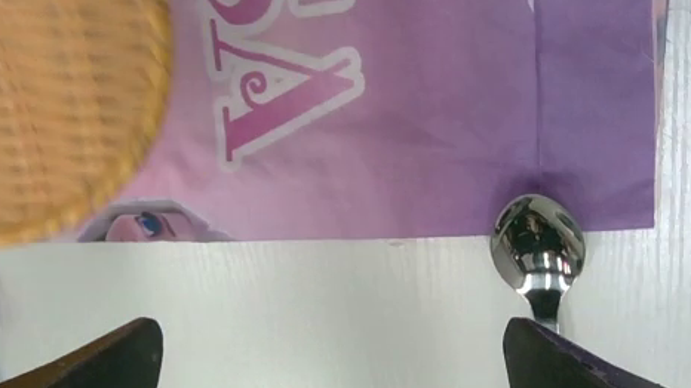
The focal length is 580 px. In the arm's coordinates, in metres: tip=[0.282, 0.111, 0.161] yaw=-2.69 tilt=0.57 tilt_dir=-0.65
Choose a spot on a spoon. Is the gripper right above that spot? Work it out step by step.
Spoon: pixel (539, 246)
Spot straight below the gripper: (416, 185)
Gap right in the image ≈ 0.058 m
Gap up in the image ≈ -0.020 m
Image right, in the arm's axes = (cos(yaw), sin(yaw)) = (cos(-2.69), sin(-2.69)) = (-0.900, -0.436)
Image up, in the arm's axes = (-sin(yaw), cos(yaw)) = (0.436, -0.900)
Move = gap right × image right + gap up × image up = 0.058 × (-0.900, -0.436) + (-0.020) × (0.436, -0.900) = (-0.061, -0.007) m
Target = tip + move = (0.282, 0.111) + (-0.061, -0.007) = (0.221, 0.104) m
Length of the move = √((-0.061)² + (-0.007)²) = 0.061 m
Lined up (within 0.02 m)? 0.061 ≥ 0.02, so no
